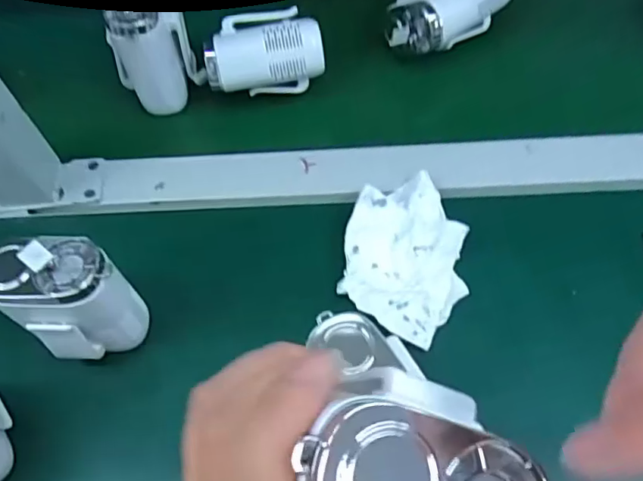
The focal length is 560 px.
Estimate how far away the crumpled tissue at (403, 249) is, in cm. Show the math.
Edge pixels: (424, 170), (424, 350)
Actual size ≈ 11.7 cm
Size in pixels = 350 - 170 = 180 px
Distance from the camera = focal length × actual size / size in pixels = 560 × 11.7 / 180 = 36.4 cm
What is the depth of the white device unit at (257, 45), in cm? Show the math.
Edge pixels: (203, 50), (324, 50)
Actual size ≈ 8.8 cm
Size in pixels = 324 - 203 = 121 px
Distance from the camera = focal length × actual size / size in pixels = 560 × 8.8 / 121 = 40.7 cm
